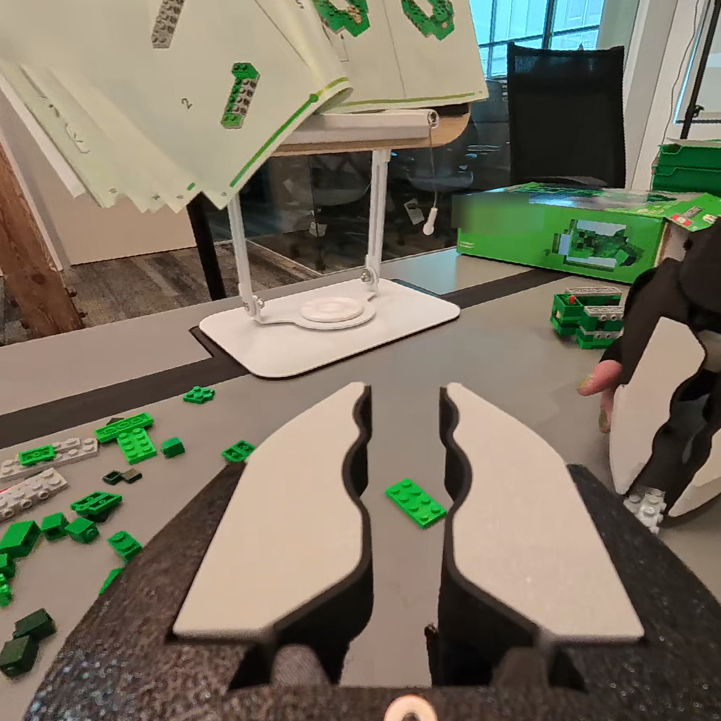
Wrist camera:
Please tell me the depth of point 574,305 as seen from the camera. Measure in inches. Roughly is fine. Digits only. 15
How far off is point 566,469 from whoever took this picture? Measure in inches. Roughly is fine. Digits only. 3
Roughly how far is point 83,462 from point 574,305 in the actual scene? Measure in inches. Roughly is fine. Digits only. 15
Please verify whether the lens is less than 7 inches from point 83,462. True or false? False.
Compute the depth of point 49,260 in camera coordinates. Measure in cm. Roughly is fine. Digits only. 214
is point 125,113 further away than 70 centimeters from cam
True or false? False.
